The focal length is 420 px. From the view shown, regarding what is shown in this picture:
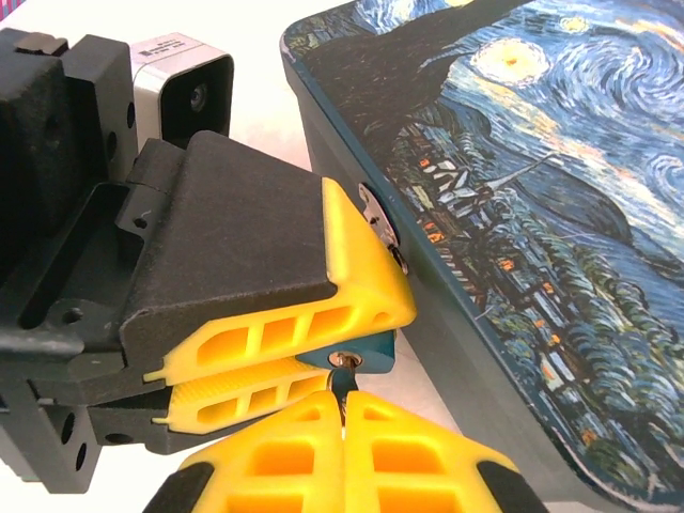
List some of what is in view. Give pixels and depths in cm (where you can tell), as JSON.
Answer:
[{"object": "dark-blue starry-night painted tin box", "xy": [534, 160]}, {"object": "thin dark grey metal key", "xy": [342, 388]}, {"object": "tiny teal-blue padlock", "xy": [358, 354], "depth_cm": 10.1}]

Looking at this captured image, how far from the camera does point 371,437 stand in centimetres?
7.1

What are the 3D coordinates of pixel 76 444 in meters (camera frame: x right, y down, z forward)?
(-0.055, 0.039, 0.087)

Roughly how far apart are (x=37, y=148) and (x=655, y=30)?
0.17m

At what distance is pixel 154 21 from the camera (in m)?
0.36

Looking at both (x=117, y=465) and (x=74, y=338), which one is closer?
(x=74, y=338)

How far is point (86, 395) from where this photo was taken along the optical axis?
2.80 inches

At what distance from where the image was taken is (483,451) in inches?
2.59

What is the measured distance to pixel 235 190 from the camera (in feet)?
0.28

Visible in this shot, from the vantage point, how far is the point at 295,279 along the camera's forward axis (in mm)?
74

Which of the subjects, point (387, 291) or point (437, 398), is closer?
point (387, 291)

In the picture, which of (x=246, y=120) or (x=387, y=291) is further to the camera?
(x=246, y=120)

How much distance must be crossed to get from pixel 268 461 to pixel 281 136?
223 millimetres

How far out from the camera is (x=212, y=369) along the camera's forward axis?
8.0 cm

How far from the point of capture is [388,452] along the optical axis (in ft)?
0.24

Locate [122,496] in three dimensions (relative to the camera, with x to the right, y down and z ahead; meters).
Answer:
(-0.100, 0.111, 0.194)

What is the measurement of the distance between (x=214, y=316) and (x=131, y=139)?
0.172ft

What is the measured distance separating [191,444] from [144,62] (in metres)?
0.11
